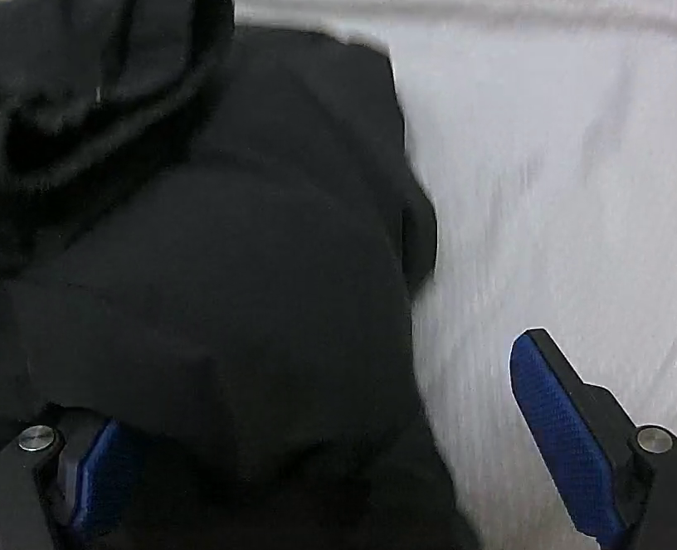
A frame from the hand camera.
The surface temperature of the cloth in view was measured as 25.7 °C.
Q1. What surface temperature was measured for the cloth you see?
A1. 25.7 °C

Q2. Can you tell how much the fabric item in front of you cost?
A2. No, I can't tell its price from the photo.

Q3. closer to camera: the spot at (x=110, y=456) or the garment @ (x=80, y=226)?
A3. spot at (x=110, y=456)

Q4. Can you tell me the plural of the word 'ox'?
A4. Oxen

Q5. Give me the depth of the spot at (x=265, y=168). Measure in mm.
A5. 123

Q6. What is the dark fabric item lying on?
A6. It is lying on a white cloth-like surface.

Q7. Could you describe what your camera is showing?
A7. A crumpled black fabric item, probably a garment, lies on a white surface, with two gripper fingers with blue pads at the bottom of the view.

